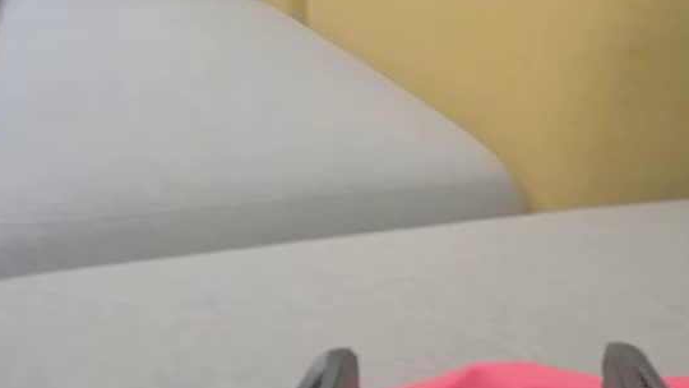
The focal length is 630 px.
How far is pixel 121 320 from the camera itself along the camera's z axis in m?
0.34

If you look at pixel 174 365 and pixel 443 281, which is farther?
pixel 443 281

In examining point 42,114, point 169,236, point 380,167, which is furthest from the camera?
point 42,114

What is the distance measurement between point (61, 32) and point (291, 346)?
899mm

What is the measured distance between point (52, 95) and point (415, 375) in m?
0.62

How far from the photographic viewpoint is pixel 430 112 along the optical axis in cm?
86.0

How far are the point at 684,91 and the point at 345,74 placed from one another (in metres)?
0.48

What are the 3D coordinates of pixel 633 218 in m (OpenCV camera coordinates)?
(0.241, 0.017, 0.496)

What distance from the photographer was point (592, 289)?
1.203ft

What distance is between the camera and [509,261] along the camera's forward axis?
407mm

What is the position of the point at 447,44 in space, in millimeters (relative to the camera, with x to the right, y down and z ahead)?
(151, -215, 939)

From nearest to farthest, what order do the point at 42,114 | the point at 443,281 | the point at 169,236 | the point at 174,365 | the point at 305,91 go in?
the point at 174,365 → the point at 443,281 → the point at 169,236 → the point at 42,114 → the point at 305,91

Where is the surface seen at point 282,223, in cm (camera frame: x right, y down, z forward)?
(-5.5, 2.9, 60.7)

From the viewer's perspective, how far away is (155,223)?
1.883 ft

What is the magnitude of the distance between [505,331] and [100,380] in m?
0.20

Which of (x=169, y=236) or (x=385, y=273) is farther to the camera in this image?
(x=169, y=236)

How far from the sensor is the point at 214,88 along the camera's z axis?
0.78m

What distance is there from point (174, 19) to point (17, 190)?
0.67 meters

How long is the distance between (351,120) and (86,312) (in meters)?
0.43

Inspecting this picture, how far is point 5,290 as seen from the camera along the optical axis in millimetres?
390

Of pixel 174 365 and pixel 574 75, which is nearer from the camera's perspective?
pixel 174 365

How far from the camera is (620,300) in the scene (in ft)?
1.16

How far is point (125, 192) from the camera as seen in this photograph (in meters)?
0.58
